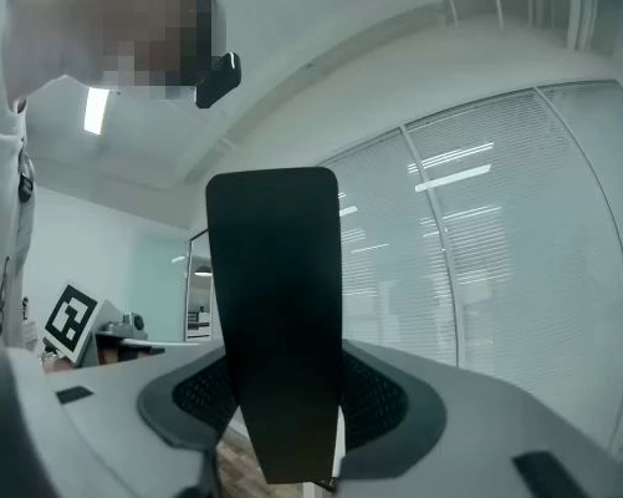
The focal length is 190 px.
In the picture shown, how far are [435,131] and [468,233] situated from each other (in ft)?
2.270

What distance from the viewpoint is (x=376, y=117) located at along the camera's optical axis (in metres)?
1.233

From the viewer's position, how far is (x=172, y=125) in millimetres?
1870

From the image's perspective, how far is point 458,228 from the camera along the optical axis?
2.770 feet

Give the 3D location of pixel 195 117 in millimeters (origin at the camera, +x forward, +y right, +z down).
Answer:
(1810, -1405, -1647)

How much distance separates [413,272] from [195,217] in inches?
119.34

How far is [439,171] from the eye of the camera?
3.100ft

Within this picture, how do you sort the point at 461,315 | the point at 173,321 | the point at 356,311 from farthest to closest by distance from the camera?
1. the point at 173,321
2. the point at 356,311
3. the point at 461,315

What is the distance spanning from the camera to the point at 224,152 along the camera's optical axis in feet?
7.916

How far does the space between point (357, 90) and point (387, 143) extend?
2.343 feet

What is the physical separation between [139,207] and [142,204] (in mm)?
57

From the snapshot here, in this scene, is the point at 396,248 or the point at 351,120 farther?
the point at 351,120

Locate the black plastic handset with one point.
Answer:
(276,286)

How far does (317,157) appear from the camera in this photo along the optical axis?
1475 mm

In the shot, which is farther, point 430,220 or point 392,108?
point 392,108

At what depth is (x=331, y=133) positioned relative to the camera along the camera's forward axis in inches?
56.95

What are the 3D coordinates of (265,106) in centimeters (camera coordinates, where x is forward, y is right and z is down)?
(199.2, -54.9, -179.4)

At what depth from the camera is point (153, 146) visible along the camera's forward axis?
2.072 meters
